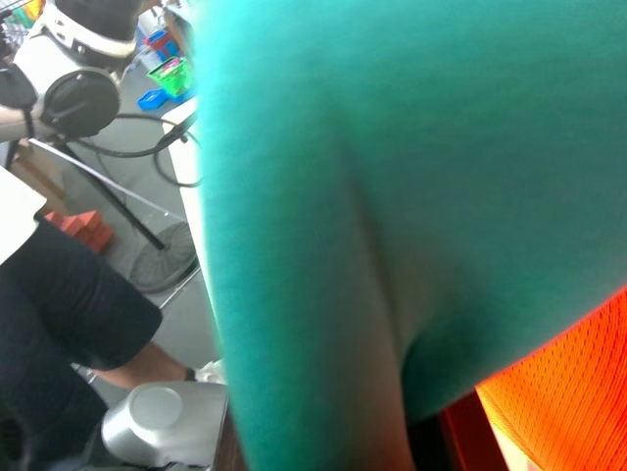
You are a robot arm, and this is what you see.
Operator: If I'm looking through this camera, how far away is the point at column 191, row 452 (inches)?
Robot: Its depth is about 15.8 in.
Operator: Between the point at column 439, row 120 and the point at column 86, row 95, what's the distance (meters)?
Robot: Somewhere around 0.342 m.
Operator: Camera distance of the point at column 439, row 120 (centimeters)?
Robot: The depth is 6.1 cm.
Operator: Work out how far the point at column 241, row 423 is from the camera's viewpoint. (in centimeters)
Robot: The camera is 6.0 cm from the point at column 241, row 423.
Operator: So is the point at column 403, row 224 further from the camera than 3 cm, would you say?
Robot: Yes.
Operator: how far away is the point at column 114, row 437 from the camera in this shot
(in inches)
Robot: Somewhere near 15.5 in.
